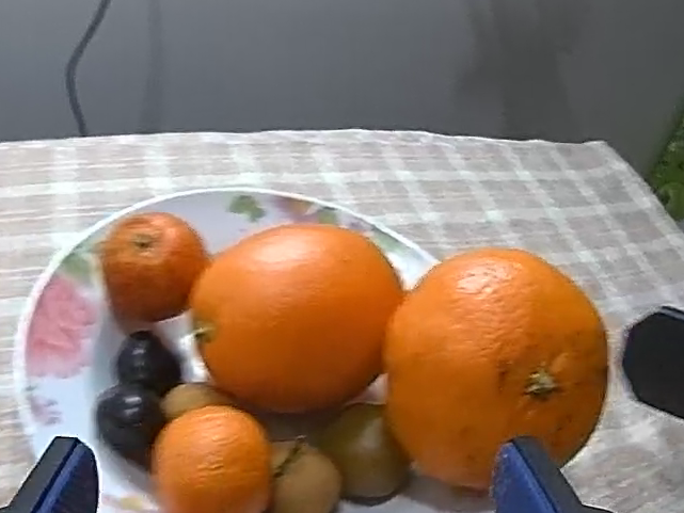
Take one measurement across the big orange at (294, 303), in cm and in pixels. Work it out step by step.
Actual size ≈ 6.3 cm
Edge pixels: (263, 409), (318, 224)
Size in the image = √((318 − 263)² + (409 − 224)²) = 193 px
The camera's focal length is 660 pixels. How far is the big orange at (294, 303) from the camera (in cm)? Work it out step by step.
Distance from the camera = focal length × actual size / size in the image = 660 × 6.3 / 193 = 21.5 cm
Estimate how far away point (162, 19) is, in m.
0.49
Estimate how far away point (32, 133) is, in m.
0.52
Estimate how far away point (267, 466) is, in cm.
18.2
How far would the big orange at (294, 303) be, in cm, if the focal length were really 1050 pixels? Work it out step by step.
Distance from the camera = focal length × actual size / size in the image = 1050 × 6.3 / 193 = 34.3 cm
